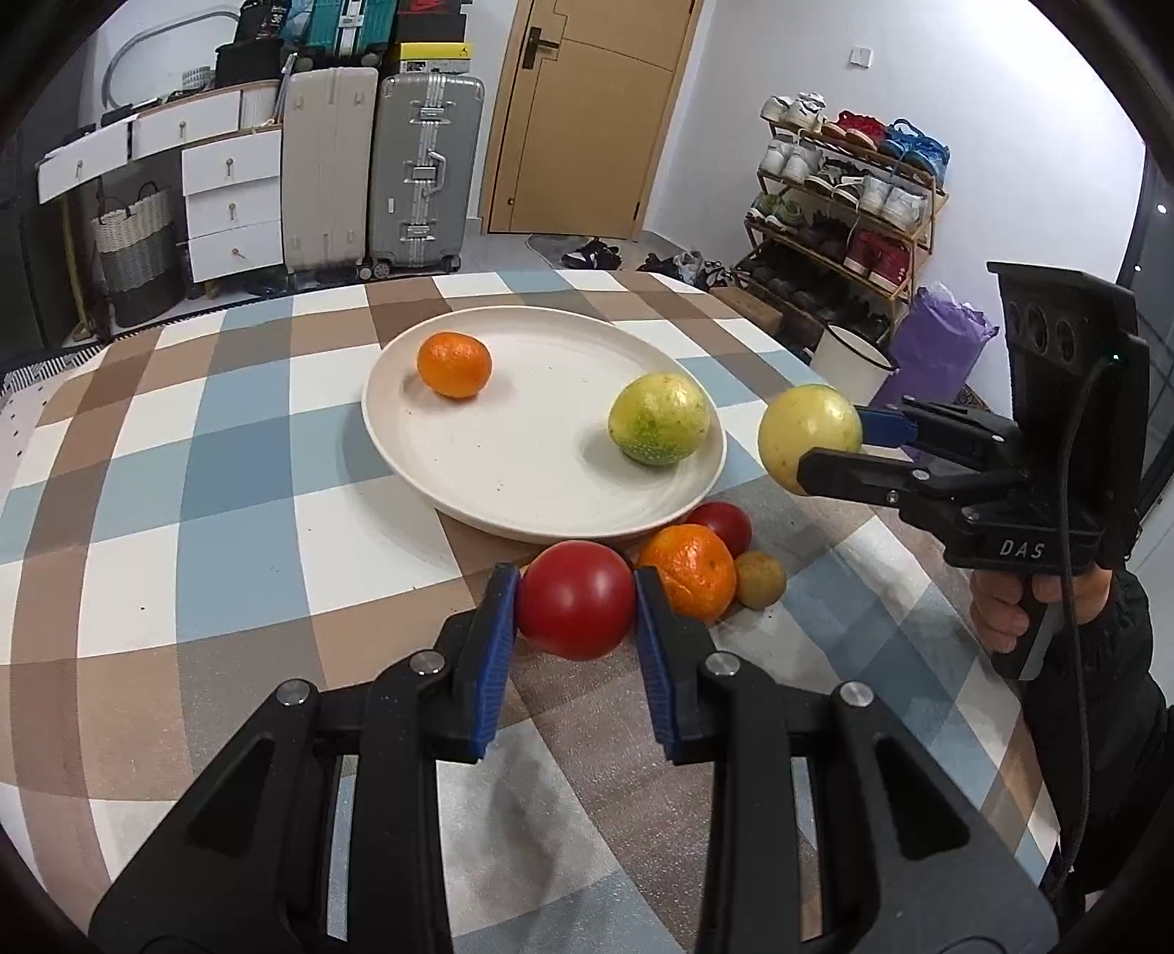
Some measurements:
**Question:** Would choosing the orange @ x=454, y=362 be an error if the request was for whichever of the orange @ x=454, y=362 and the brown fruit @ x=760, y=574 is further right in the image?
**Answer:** Yes

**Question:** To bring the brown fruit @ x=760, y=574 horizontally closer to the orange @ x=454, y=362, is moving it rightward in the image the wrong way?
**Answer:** Yes

